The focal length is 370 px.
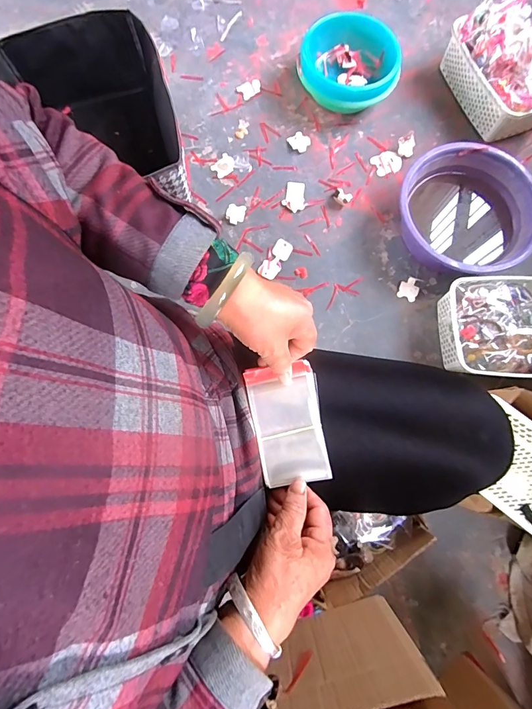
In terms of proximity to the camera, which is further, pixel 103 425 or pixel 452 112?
pixel 452 112

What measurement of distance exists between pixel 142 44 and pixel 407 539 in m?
1.085

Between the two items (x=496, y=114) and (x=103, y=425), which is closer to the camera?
(x=103, y=425)

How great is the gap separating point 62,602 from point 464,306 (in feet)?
2.545

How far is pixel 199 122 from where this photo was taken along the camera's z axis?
0.884 m

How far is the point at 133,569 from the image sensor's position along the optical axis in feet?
0.571

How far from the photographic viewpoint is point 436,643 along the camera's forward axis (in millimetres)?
721

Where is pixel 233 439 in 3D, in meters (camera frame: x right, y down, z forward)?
(-0.030, 0.075, 0.342)

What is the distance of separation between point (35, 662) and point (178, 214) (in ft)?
0.868

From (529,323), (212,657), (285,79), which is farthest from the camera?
(285,79)

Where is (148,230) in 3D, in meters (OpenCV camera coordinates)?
(-0.088, -0.094, 0.272)

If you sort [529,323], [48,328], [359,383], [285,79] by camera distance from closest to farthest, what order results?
[48,328] → [359,383] → [529,323] → [285,79]

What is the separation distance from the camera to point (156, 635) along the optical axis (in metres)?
0.193

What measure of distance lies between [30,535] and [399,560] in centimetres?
57.7

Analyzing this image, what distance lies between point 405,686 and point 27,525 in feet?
1.351

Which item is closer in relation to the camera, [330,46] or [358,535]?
[358,535]

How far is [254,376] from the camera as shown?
0.369 meters

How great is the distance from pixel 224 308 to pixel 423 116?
3.060 feet

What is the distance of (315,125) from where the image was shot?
0.886 m

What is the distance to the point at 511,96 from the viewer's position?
786 millimetres

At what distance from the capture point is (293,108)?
0.898 m

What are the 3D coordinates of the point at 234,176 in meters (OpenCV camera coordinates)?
(-0.074, -0.428, 0.855)

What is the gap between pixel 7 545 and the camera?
0.124 m
